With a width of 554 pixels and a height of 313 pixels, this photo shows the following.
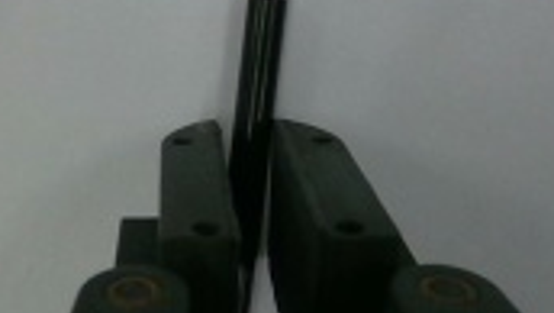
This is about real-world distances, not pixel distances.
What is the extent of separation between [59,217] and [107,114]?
0.062 ft

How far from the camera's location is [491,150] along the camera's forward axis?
115mm

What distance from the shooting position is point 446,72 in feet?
0.370

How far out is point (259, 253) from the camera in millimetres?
101

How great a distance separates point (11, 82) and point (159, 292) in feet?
0.185

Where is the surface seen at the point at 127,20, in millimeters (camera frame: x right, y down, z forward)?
(-24, -21, 107)

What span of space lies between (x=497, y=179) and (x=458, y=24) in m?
0.025

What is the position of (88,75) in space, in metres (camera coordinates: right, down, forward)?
(-0.030, -0.013, 0.108)

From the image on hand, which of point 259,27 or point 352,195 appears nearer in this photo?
point 352,195

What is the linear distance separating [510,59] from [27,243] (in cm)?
8.2

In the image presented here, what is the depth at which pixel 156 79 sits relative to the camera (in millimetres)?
109

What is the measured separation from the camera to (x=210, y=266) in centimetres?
7.3

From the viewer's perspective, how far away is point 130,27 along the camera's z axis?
107 millimetres

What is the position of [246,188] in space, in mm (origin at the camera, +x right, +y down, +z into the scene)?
(-5, 4, 98)

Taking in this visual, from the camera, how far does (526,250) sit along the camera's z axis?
118mm

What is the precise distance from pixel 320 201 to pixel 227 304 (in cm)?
1.5

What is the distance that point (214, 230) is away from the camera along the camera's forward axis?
7.5 cm

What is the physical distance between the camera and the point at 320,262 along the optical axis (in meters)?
0.074

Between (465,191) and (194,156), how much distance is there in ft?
0.161
